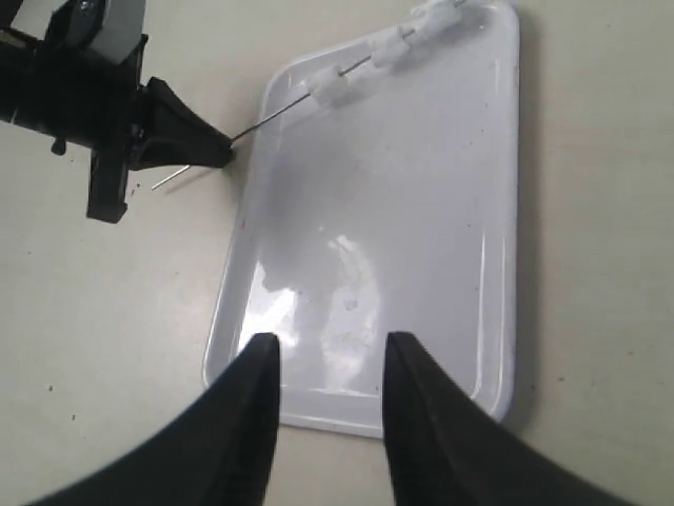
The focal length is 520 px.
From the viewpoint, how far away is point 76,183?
55.2cm

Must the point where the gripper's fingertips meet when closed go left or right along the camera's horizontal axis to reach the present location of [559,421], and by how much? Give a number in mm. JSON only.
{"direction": "right", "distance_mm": 96}

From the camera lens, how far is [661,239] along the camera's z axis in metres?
0.23

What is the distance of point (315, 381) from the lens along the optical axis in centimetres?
29.7

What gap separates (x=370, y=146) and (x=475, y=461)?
28.6 centimetres

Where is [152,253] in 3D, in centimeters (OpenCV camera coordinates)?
(-15.2, 1.8, 43.2)

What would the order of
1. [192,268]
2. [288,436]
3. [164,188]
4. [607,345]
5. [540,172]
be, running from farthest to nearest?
[164,188] → [192,268] → [288,436] → [540,172] → [607,345]

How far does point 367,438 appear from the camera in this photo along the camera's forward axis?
267 millimetres

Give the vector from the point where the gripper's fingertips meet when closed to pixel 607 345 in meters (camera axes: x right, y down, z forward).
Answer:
(0.118, 0.017, 0.105)

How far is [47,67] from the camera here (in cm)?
30.4

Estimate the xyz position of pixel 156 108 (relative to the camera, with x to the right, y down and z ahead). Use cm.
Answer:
(-12.1, -8.4, 35.4)

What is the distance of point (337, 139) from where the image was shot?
361 mm

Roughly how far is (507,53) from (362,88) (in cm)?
10.2

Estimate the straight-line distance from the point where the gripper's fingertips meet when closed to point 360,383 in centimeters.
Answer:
16.9

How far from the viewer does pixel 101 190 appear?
0.33 meters

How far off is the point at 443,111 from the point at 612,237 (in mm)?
126

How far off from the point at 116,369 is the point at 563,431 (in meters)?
0.32

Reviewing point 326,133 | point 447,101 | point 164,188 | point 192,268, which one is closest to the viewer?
point 447,101

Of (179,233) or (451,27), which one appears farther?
(179,233)

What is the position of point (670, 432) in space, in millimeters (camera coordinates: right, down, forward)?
(129, 78, 202)

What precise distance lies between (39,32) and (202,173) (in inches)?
23.27

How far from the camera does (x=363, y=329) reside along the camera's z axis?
292 mm

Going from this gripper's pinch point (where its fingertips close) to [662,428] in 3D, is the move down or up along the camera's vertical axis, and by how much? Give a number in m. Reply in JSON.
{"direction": "down", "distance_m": 0.045}

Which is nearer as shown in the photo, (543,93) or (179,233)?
(543,93)

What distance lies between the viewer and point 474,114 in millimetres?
306

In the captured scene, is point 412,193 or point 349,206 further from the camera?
point 349,206

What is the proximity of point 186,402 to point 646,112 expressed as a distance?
31.6 centimetres
